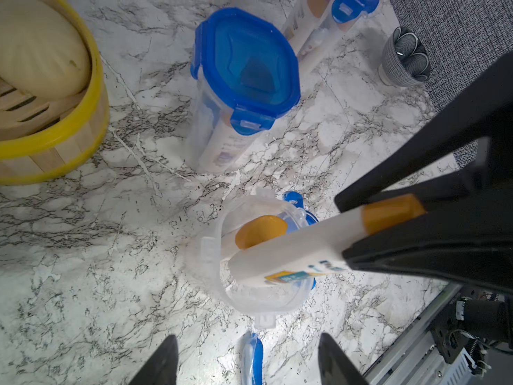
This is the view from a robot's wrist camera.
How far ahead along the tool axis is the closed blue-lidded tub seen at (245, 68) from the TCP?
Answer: 13.7 centimetres
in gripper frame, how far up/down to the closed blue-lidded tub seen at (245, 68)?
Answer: 9.9 centimetres up
